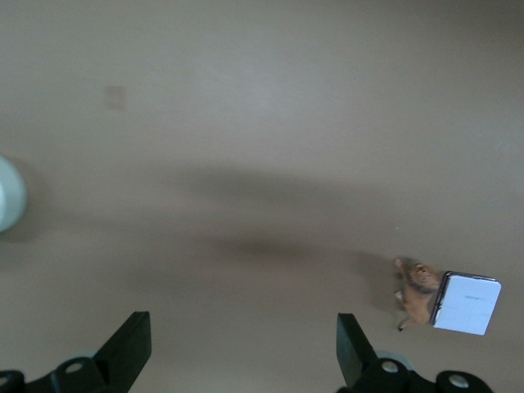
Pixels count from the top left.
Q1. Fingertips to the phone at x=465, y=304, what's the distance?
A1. 41.3 cm

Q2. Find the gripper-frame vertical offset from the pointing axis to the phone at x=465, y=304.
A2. down 10.8 cm

